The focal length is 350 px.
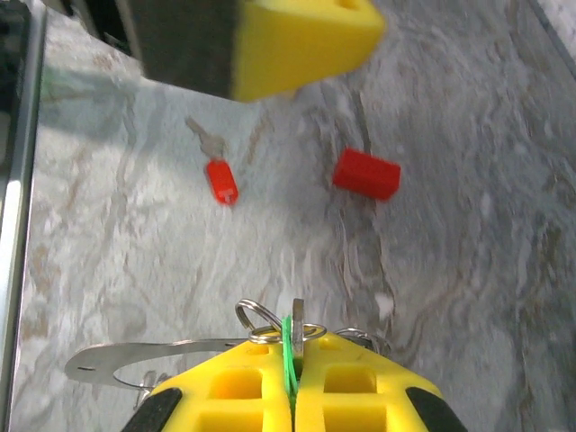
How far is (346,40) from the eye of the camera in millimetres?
83

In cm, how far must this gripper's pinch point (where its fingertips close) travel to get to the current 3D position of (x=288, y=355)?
2.1

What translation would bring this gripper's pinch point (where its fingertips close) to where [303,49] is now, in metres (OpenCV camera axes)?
(0.002, -0.075, -0.011)

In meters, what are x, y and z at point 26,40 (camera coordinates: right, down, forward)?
(-0.264, -0.176, 0.350)

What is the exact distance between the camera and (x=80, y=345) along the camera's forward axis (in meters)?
0.258

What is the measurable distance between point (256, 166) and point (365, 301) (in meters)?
0.166

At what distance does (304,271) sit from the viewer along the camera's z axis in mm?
318

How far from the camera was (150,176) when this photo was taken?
1.058 feet

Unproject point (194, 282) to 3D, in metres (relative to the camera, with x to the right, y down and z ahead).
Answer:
(-0.079, 0.055, 0.294)

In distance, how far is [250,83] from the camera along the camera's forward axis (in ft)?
0.293

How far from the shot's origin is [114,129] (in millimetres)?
334

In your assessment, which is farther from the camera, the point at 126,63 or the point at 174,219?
the point at 126,63

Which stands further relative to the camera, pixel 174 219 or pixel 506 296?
pixel 506 296

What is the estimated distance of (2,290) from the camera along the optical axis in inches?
10.34

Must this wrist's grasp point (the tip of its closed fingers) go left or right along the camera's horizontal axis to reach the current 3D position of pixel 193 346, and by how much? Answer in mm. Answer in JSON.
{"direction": "left", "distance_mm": 75}

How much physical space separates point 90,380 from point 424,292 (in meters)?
0.288

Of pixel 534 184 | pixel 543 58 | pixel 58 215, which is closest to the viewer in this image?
pixel 58 215

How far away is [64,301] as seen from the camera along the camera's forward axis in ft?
0.878

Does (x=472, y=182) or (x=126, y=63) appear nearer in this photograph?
(x=126, y=63)

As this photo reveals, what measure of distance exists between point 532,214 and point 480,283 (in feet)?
0.407

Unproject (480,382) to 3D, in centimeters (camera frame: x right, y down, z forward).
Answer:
(17.1, 14.8, 31.1)

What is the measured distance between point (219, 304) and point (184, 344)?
40mm

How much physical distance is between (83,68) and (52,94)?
0.042m

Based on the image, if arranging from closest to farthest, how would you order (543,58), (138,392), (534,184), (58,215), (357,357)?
1. (357,357)
2. (138,392)
3. (58,215)
4. (534,184)
5. (543,58)

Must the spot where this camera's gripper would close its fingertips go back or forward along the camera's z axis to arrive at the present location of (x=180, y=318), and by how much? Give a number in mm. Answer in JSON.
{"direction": "forward", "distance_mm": 187}

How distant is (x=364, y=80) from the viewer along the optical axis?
0.430 metres

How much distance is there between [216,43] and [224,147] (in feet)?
0.907
